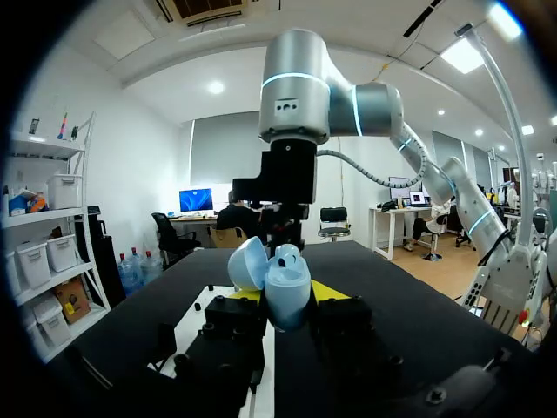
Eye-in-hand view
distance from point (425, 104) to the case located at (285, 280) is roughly 338.0 cm
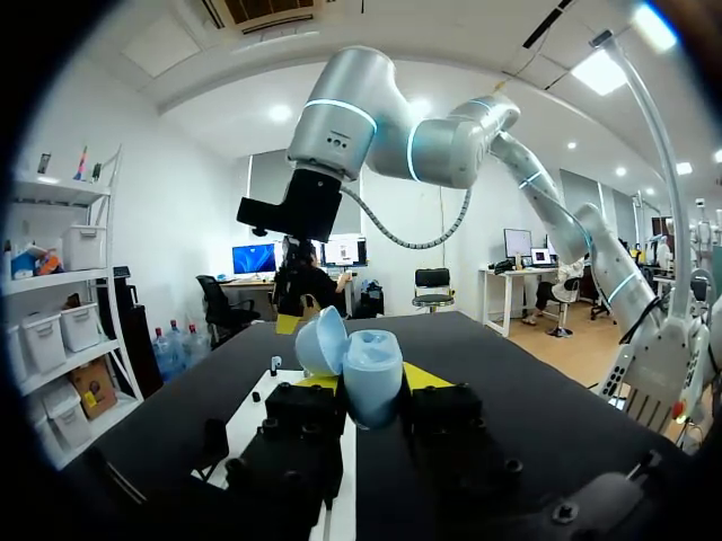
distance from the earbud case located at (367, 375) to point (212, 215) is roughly 308.1 cm
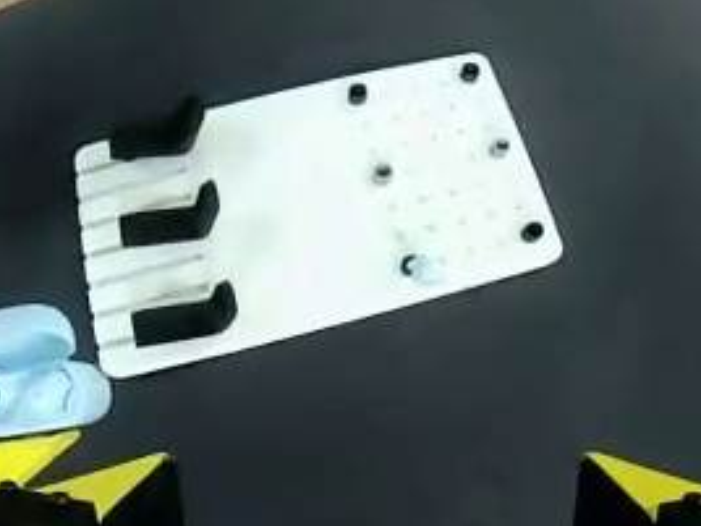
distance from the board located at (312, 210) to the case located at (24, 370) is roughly 20.7 cm
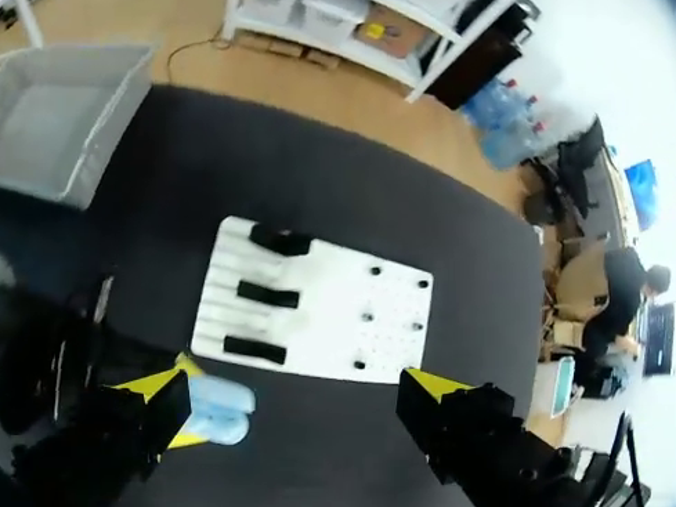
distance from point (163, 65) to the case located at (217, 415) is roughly 166.5 cm
